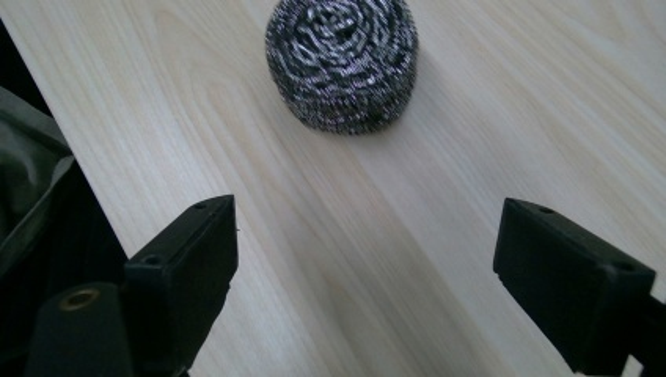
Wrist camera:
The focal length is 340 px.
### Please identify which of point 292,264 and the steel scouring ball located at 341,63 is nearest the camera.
the steel scouring ball located at 341,63

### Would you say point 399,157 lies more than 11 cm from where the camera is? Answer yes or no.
yes

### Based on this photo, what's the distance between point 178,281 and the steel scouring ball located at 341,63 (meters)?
0.089 m

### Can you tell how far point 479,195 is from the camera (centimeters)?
14.7 cm

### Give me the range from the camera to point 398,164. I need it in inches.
5.9 in

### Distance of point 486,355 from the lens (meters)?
0.135 m

